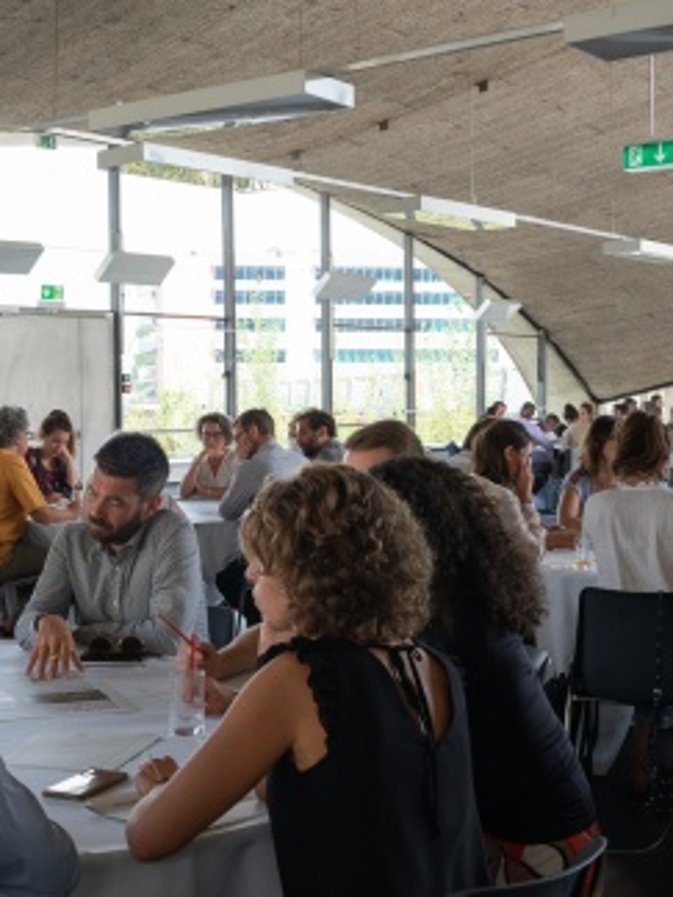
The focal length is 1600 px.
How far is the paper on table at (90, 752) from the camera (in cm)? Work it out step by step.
Edges: (1, 751), (158, 738)
Actual size ~ 28.3 cm
Apparent size = sqrt((158 - 1)**2 + (751 - 738)**2) = 158 px
Distance from the camera = focal length * actual size / apparent size = 1600 * 28.3 / 158 = 286.6 cm
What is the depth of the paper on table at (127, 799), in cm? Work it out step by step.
Edges: (81, 805), (265, 808)
Actual size ~ 28.6 cm
Apparent size = sqrt((265 - 81)**2 + (808 - 805)**2) = 184 px
Distance from the camera = focal length * actual size / apparent size = 1600 * 28.6 / 184 = 248.7 cm
